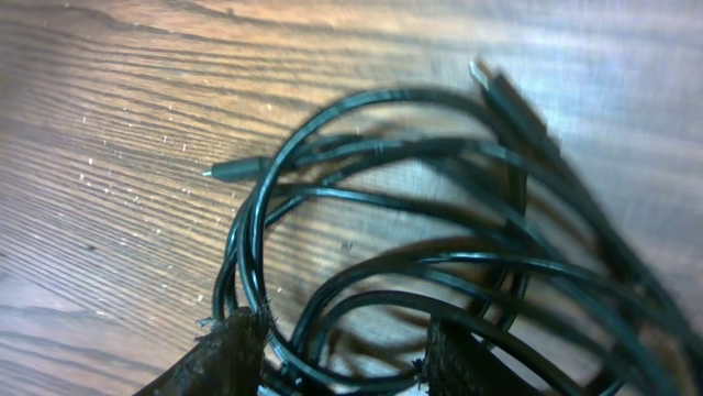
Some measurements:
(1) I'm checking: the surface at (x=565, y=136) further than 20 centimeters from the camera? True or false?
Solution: false
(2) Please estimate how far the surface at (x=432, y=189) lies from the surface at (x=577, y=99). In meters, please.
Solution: 0.053 meters
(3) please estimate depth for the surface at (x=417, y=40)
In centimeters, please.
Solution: 12.9 centimeters
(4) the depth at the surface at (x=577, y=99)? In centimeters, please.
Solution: 11.2 centimeters
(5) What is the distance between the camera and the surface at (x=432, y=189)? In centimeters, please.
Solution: 12.7 centimeters
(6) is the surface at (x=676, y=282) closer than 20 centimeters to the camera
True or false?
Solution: true
